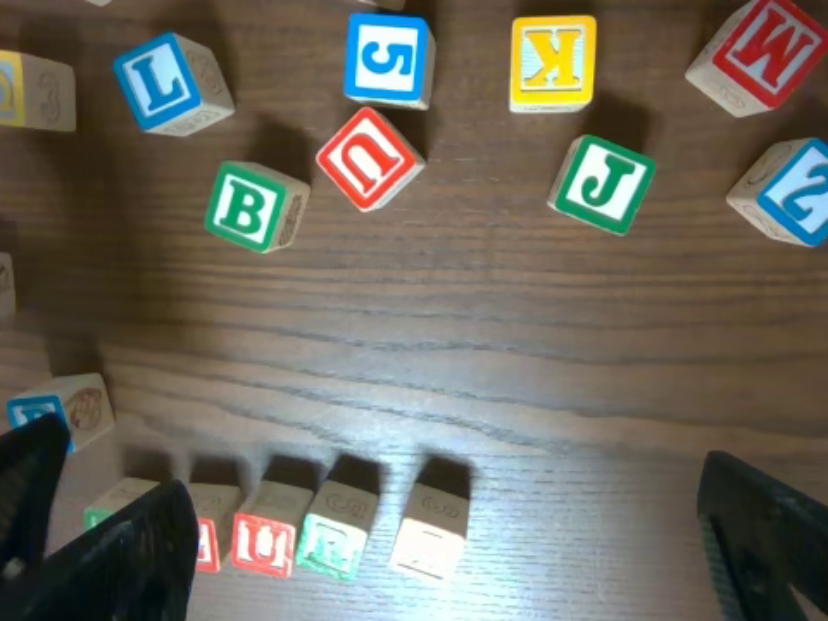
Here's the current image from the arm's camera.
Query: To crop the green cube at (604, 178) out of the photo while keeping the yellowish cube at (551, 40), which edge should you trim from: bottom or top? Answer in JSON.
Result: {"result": "bottom"}
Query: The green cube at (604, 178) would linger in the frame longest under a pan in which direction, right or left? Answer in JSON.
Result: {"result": "right"}
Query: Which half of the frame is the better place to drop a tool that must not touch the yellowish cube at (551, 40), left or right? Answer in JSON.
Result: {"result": "left"}
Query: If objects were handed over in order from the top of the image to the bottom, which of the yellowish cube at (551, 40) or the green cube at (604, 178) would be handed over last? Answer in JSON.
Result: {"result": "the green cube"}
